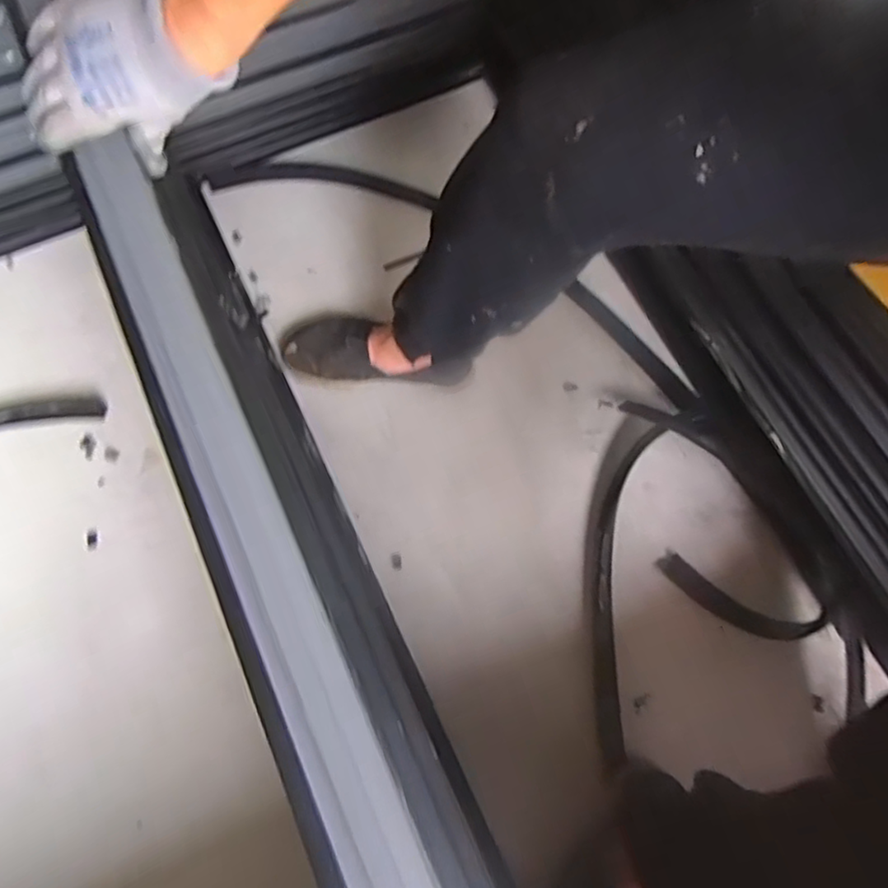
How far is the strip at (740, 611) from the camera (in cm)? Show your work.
Opposite edges: (655, 563), (830, 622)
Real size ≈ 21.5 cm
Apparent size = √((830 - 655)² + (622 - 563)²) = 185 px
Focal length ≈ 640 px
Depth = focal length × real size / apparent size = 640 × 21.5 / 185 = 74.4 cm
